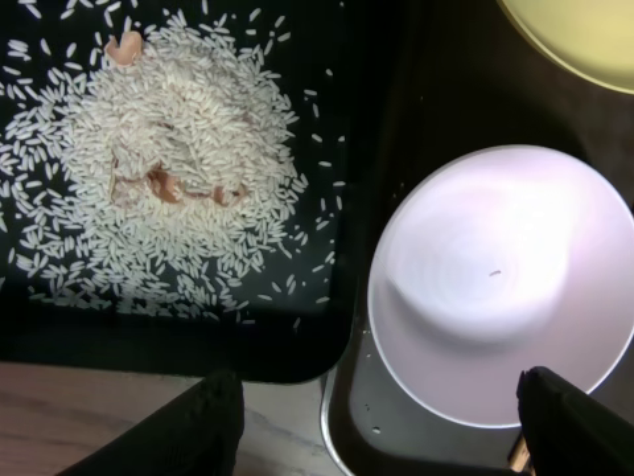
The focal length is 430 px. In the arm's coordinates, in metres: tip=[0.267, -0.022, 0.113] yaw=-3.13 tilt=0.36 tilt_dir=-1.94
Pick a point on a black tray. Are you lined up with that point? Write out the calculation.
Black tray: pixel (7, 329)
Going straight down, the gripper lands at: (344, 283)
Gap right in the image ≈ -0.144 m
Gap up in the image ≈ -0.017 m
Image right, in the arm's axes = (cos(yaw), sin(yaw)) = (cos(-3.13), sin(-3.13)) = (-1.000, -0.012)
Image up, in the arm's axes = (-sin(yaw), cos(yaw)) = (0.012, -1.000)
Move = gap right × image right + gap up × image up = -0.144 × (-1.000, -0.012) + (-0.017) × (0.012, -1.000) = (0.144, 0.019) m
New position = tip + move = (0.267, -0.022) + (0.144, 0.019) = (0.411, -0.003) m
Length of the move = √(0.144² + 0.019²) = 0.145 m
Lined up (within 0.02 m)? 0.145 ≥ 0.02, so no
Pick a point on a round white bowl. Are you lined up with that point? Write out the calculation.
Round white bowl: pixel (509, 270)
Going straight down, the gripper lands at: (344, 283)
Gap right in the image ≈ 0.085 m
Gap up in the image ≈ 0.004 m
Image right, in the arm's axes = (cos(yaw), sin(yaw)) = (cos(-3.13), sin(-3.13)) = (-1.000, -0.012)
Image up, in the arm's axes = (-sin(yaw), cos(yaw)) = (0.012, -1.000)
Move = gap right × image right + gap up × image up = 0.085 × (-1.000, -0.012) + 0.004 × (0.012, -1.000) = (-0.085, -0.005) m
New position = tip + move = (0.267, -0.022) + (-0.085, -0.005) = (0.182, -0.027) m
Length of the move = √((-0.085)² + (-0.005)²) = 0.085 m
Lined up (within 0.02 m)? 0.085 ≥ 0.02, so no
